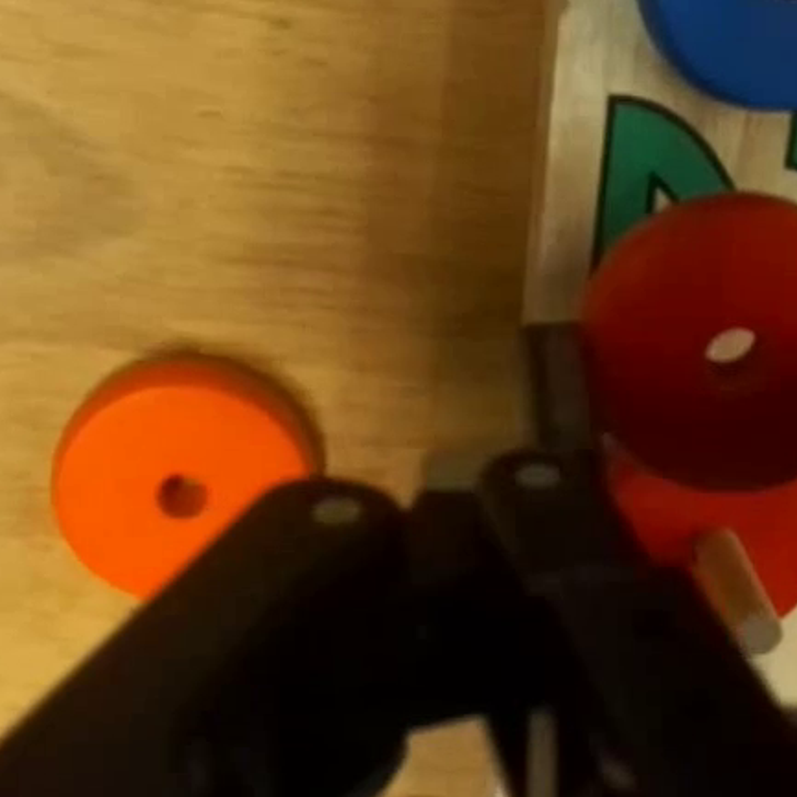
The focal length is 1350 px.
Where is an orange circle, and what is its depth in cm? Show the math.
Pixel: (186, 437)
Opposite edges: (64, 536), (269, 381)
Size in the image = √((269 - 64)² + (536 - 381)²) = 257 px
Real size ≈ 3.7 cm
Depth = focal length · real size / size in the image = 1350 · 3.7 / 257 = 19.4 cm
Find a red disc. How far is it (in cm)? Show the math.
Pixel: (735, 308)
Opposite edges: (714, 198), (759, 487)
Size in the image = √((759 - 714)² + (487 - 198)²) = 292 px
Real size ≈ 3.6 cm
Depth = focal length · real size / size in the image = 1350 · 3.6 / 292 = 16.6 cm
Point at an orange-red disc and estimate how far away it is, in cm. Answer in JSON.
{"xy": [775, 519], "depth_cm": 18.6}
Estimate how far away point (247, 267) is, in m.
0.196
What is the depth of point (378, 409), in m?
0.206
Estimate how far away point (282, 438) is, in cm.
19.7
